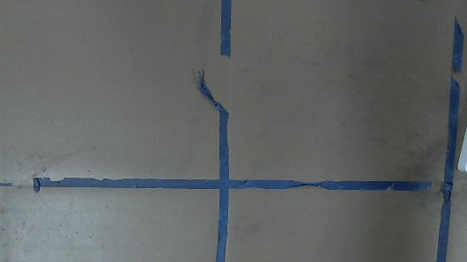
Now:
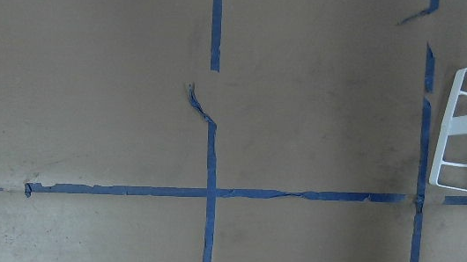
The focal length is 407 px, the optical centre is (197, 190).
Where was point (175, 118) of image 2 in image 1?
[185, 107]
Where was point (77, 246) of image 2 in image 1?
[88, 241]
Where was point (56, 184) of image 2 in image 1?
[65, 178]
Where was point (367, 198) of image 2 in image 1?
[391, 186]
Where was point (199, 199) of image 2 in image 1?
[211, 191]
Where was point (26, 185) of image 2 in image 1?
[35, 179]
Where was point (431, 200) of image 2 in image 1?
[460, 187]
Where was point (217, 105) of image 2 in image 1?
[228, 92]
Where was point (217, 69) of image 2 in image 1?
[227, 54]
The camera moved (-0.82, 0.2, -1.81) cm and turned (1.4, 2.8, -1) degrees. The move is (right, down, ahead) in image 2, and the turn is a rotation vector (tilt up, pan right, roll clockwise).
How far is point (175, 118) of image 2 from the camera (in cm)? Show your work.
Same point in image 1: (185, 107)
Lens distortion: small
Corrected for the turn = (185, 107) rotated by (-1.4, -2.8, 1) degrees = (167, 117)
Shift in x = 167 - 175 = -8 px, too small to triangulate
Depth ~ 44.9 cm
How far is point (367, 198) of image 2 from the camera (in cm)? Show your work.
Same point in image 1: (391, 186)
Lens distortion: small
Corrected for the turn = (391, 186) rotated by (-1.4, -2.8, 1) degrees = (367, 199)
Shift in y = 199 - 198 = 1 px, too small to triangulate
Depth ~ 46.0 cm
